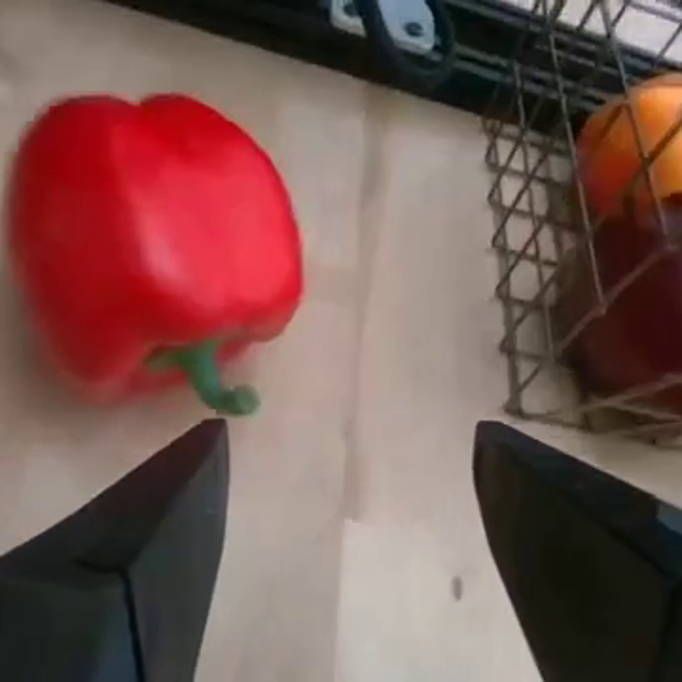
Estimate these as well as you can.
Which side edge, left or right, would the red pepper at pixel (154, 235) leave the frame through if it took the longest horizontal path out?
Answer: right
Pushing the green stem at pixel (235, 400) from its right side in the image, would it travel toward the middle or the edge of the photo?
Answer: the edge
